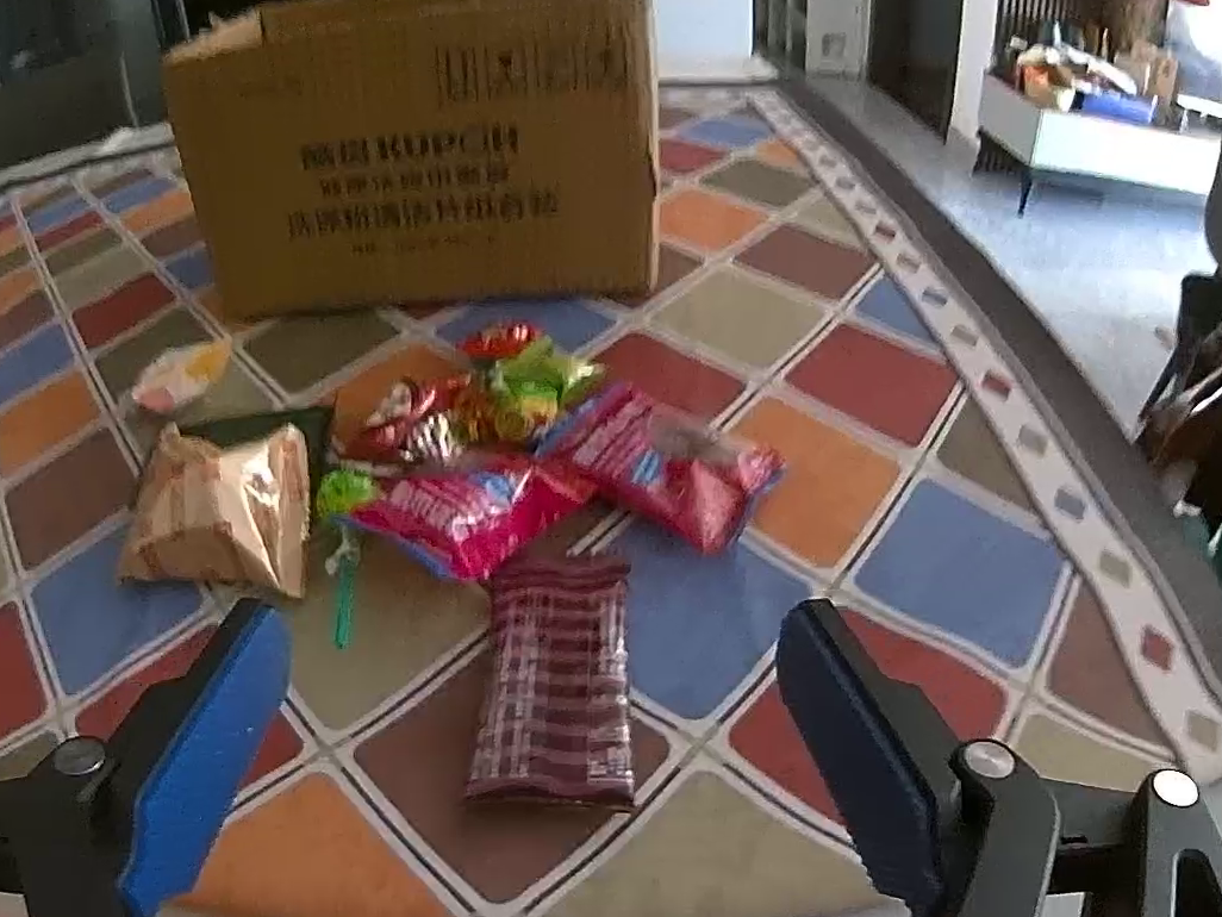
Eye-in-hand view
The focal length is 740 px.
(1) If a label said the red candy bag at pixel <698, 481> is longer than the brown cardboard box at pixel <426, 137>, would the label be inaccurate?
Solution: yes
(2) Is the arm less likely to bump nearby things while moving the dark red striped packet at pixel <553, 738> than while moving the brown cardboard box at pixel <426, 137>?
Solution: yes
